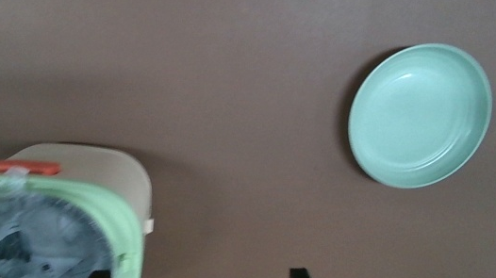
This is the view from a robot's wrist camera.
If this photo were flipped top-to-bottom, on which side would the orange handle appear, left or right?
=> left
Is the orange handle neither left of the centre nor in the exact middle of the photo?
=> no
